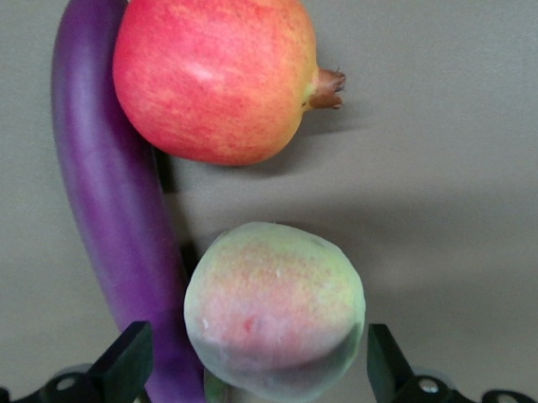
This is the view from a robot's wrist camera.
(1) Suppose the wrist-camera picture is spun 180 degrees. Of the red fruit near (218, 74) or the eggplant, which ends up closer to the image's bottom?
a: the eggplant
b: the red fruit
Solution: b
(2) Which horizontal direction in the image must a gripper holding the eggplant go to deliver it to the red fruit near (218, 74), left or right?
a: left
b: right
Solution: b
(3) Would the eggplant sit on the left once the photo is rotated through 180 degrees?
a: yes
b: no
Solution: b
